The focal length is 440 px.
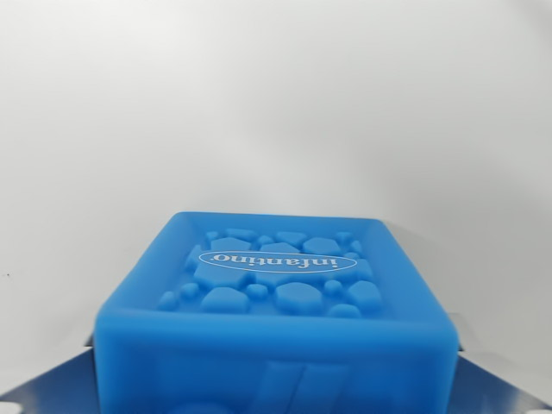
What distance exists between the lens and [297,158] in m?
0.108

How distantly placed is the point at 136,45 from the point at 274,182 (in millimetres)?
45

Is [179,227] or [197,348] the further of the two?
[179,227]

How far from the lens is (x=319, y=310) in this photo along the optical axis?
0.081m

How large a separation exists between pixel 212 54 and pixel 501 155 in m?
0.074

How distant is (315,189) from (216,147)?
27 mm

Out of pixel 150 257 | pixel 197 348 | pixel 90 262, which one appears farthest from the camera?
pixel 90 262

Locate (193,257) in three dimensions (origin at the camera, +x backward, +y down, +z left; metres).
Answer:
(-0.094, 0.011, 0.019)

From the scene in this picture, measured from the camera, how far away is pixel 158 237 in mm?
101

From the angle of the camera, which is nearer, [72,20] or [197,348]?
[197,348]

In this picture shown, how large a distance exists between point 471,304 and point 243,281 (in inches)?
2.72

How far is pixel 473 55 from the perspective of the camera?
0.335 feet

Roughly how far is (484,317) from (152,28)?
11.3 cm

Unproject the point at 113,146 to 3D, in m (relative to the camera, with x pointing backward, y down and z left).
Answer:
(-0.107, -0.015, 0.041)

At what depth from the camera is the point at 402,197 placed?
0.366 feet

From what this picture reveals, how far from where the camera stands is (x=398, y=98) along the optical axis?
0.105 m

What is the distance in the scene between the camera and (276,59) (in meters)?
0.102

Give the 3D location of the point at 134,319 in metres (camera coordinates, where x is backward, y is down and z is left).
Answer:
(-0.071, 0.018, 0.024)

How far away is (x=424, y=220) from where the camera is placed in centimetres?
11.3

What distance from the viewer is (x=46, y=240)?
11.3 cm

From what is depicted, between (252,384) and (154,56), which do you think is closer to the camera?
(252,384)

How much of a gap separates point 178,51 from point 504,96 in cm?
7.7

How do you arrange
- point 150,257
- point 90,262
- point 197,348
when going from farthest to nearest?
point 90,262, point 150,257, point 197,348
